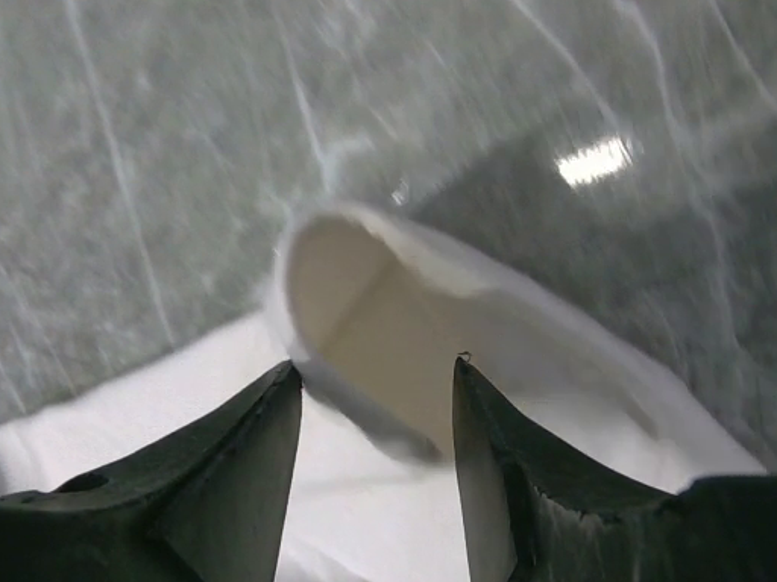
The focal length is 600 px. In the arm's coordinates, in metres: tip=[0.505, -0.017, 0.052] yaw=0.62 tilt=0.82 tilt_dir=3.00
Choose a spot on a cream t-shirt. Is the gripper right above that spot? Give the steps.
Cream t-shirt: at (399, 320)
Where the gripper would land: (415, 353)
Gap right in the picture ≈ -0.005 m
Gap up in the picture ≈ 0.008 m
Picture right, in the arm's axes = (cos(yaw), sin(yaw)) = (cos(0.62), sin(0.62)) = (0.814, 0.581)
Picture up, in the arm's axes = (-sin(yaw), cos(yaw)) = (-0.581, 0.814)
Move = gap right · picture right + gap up · picture up = -0.005 · (0.814, 0.581) + 0.008 · (-0.581, 0.814) = (-0.009, 0.004) m
New position = tip + move = (0.505, -0.017) + (-0.009, 0.004) = (0.496, -0.013) m
Length of the move = √((-0.009)² + 0.004²) = 0.010 m
Lined up (within 0.02 m)? 0.010 < 0.02, so yes
